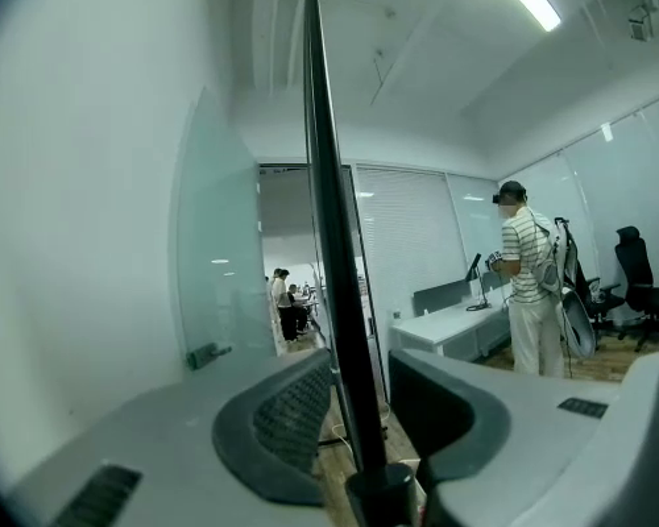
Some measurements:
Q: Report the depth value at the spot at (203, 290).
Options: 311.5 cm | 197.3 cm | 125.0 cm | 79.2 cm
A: 79.2 cm
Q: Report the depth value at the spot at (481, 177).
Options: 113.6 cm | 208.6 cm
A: 208.6 cm
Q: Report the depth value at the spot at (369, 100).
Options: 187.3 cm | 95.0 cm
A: 187.3 cm
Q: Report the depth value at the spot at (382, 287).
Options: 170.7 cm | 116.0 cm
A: 170.7 cm
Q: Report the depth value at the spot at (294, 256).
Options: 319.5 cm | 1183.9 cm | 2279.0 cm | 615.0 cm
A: 319.5 cm
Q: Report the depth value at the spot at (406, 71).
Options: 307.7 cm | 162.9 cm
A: 162.9 cm
